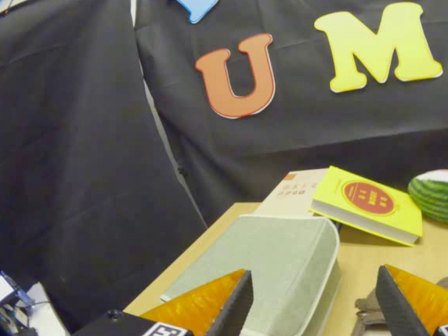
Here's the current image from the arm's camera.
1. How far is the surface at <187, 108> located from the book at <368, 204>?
Approx. 82.8 cm.
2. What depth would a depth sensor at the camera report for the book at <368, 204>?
Approx. 49.4 cm.
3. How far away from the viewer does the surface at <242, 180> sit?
Approx. 102.9 cm.
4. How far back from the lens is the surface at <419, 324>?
Approx. 5.8 cm.
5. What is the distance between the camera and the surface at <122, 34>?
Approx. 100.8 cm.
